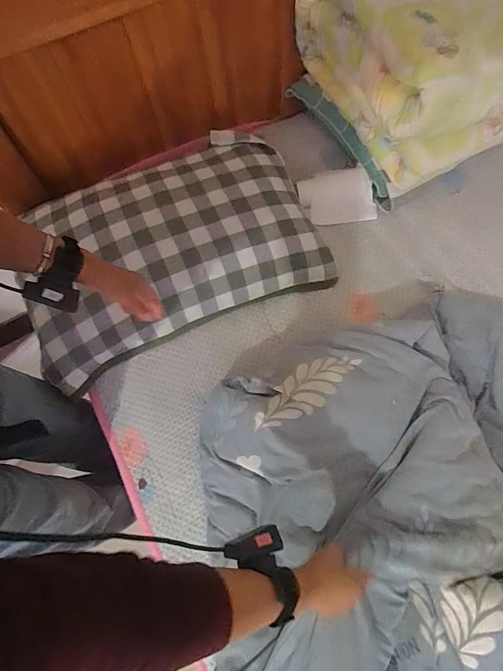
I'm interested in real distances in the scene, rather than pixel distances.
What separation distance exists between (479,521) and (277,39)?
1133 mm

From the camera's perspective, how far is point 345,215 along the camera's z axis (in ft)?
3.078

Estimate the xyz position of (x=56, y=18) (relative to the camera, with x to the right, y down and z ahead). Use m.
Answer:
(-0.369, -0.598, 0.719)

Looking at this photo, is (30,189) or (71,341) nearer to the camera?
(71,341)

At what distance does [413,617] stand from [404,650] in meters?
0.047

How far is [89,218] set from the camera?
2.715ft

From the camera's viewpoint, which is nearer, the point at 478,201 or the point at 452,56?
the point at 452,56

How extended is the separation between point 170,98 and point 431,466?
104.4 cm

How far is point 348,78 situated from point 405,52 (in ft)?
0.576

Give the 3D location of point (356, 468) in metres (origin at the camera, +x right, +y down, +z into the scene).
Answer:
(0.177, 0.224, 0.643)

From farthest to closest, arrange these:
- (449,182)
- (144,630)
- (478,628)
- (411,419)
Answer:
1. (449,182)
2. (411,419)
3. (478,628)
4. (144,630)

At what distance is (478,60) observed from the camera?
0.722 meters

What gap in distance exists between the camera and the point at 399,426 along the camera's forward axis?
24.97 inches

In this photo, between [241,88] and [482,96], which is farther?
[241,88]

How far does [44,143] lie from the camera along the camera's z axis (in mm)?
874

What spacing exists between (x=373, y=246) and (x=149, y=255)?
1.719 feet

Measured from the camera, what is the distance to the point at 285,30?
95.1 centimetres

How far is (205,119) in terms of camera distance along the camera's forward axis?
1.091 meters

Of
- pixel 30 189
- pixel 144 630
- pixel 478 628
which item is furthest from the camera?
pixel 30 189

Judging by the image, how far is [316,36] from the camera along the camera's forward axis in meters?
0.899

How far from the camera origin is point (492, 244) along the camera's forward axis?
0.910 m

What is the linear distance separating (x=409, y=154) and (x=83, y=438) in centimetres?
95.1

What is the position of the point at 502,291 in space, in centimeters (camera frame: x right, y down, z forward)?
(55.9, -9.8, 84.8)
